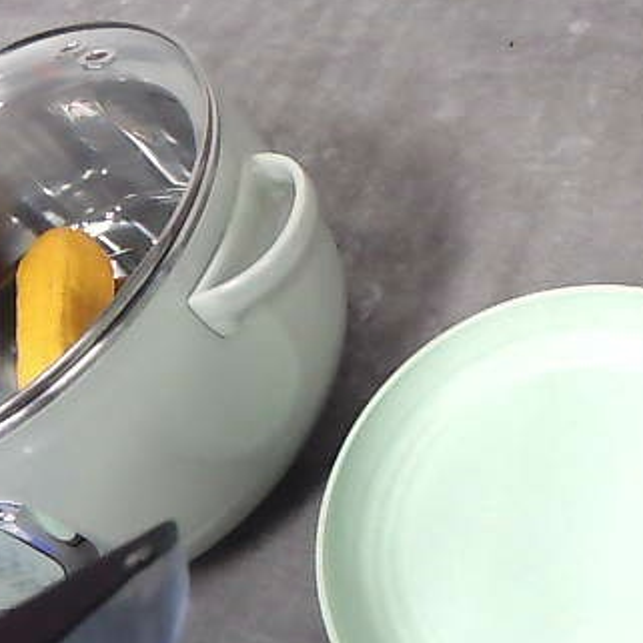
From the hand's current position, the plate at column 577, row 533 is to the right.
The approach-axis offset between the TCP and the plate is 19.0cm.
